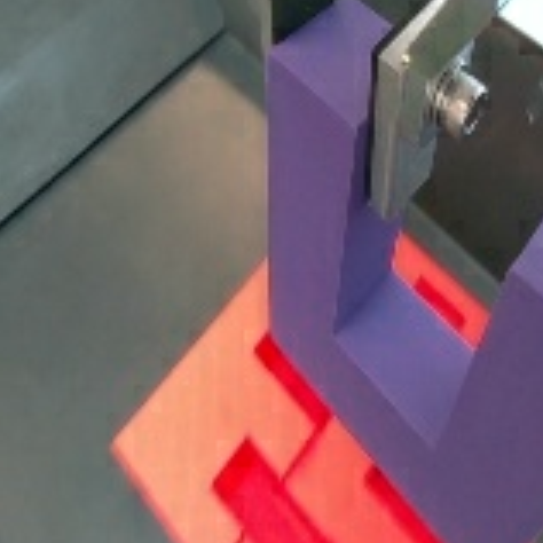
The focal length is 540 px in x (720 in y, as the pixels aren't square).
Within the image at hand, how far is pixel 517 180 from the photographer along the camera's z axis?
1.330 ft

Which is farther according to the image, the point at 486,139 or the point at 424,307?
the point at 486,139

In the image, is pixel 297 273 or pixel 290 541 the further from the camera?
pixel 290 541

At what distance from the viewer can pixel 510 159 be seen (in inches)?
15.91

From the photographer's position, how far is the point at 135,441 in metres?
0.36

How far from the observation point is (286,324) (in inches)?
7.79

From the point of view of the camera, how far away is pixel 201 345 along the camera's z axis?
388 millimetres

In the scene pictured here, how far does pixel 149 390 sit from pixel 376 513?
195mm

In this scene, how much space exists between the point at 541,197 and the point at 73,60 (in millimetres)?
430

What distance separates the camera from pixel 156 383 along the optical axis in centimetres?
43.7

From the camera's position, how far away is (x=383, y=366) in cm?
17.1

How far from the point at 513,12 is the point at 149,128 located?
1.127 feet

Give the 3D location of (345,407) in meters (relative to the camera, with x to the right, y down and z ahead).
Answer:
(0.027, 0.036, 0.191)

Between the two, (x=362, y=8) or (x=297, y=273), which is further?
(x=297, y=273)

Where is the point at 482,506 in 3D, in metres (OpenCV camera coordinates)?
(0.061, 0.051, 0.151)

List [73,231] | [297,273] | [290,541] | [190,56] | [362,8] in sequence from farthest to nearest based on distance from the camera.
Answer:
[190,56] → [73,231] → [290,541] → [297,273] → [362,8]

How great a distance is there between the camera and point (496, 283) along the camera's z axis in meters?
0.45

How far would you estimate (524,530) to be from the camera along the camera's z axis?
0.14 metres

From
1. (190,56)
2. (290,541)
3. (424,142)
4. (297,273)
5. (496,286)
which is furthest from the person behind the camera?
(190,56)

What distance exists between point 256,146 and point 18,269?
0.23 meters

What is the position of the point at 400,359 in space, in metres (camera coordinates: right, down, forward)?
(0.042, 0.021, 0.172)

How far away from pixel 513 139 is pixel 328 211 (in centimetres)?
30.8

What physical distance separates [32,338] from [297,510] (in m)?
0.24
